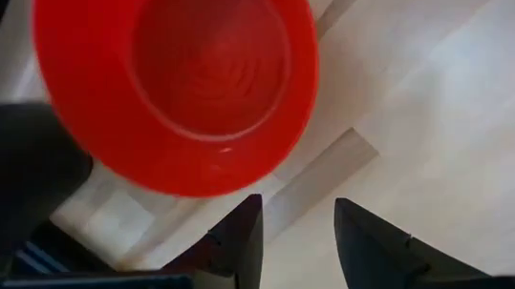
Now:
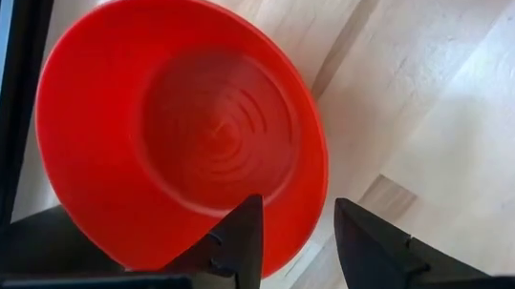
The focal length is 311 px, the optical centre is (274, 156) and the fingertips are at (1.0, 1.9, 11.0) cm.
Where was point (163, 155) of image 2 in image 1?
[153, 69]
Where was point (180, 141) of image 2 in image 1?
[173, 58]
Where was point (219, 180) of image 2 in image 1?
[201, 105]
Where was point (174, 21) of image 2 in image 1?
out of view
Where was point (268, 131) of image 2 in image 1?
[261, 65]
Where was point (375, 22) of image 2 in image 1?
out of view
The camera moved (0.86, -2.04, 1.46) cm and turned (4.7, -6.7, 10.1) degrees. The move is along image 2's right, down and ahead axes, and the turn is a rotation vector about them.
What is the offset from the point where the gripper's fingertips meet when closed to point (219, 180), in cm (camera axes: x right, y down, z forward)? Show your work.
Same point in image 1: (201, 105)
Lens distortion: small
With the camera's turn undone = (201, 105) rotated by (-4.7, 6.7, -10.1) degrees = (233, 142)
Disparity in y = 142 - 180 = -38 px
Pixels from centre = 142 - 156 = -14 px
Depth = (focal length × move down - pixels from centre × move ahead) / disparity = (311 × (-2.04) - (-14) × 1.46) / (-38) = (-634.44 - (-20.44)) / (-38) = -614 / (-38) = 16.2 cm
Right of the camera = (x - centre x) × depth / focal length = (219 - 274) × 16.2 / 311 = -2.9 cm
Down from the camera = (y - centre y) × depth / focal length = (180 - 156) × 16.2 / 311 = 1.3 cm
From the fingertips = (right, down, depth) - fingertips = (-2.9, 1.3, 16.2) - (1.0, 1.9, 11.0) = (-3.9, -0.6, 5.2) cm
Would the fingertips close on that exact spot? no
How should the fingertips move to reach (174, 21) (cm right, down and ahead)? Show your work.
Same point in image 1: out of view, so can't triangulate
Estimated depth ≈ 11.6 cm
Right of the camera = (x - centre x) × depth / focal length = (174 - 274) × 11.6 / 311 = -3.7 cm
Down from the camera = (y - centre y) × depth / focal length = (21 - 156) × 11.6 / 311 = -5.0 cm
From the fingertips = (right, down, depth) - fingertips = (-3.7, -5.0, 11.6) - (1.0, 1.9, 11.0) = (-4.7, -6.9, 0.6) cm
Would the fingertips close on that exact spot? no
